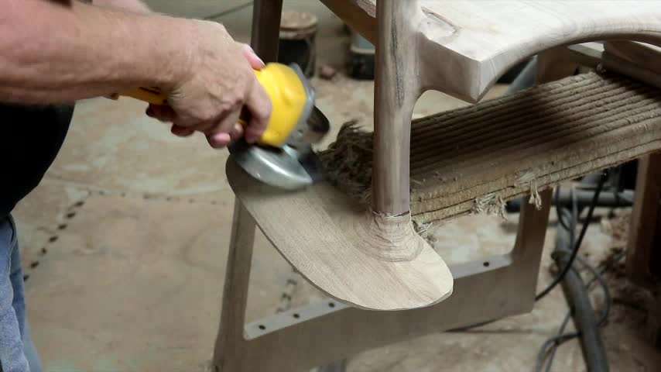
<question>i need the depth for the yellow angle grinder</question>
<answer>1.23 m</answer>
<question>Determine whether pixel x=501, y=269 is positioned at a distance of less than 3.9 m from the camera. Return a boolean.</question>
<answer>true</answer>
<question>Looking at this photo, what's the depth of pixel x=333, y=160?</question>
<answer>1.33 m</answer>
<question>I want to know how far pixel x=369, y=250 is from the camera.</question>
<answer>1.20 m</answer>
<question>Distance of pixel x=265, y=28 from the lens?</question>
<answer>1.47 m</answer>
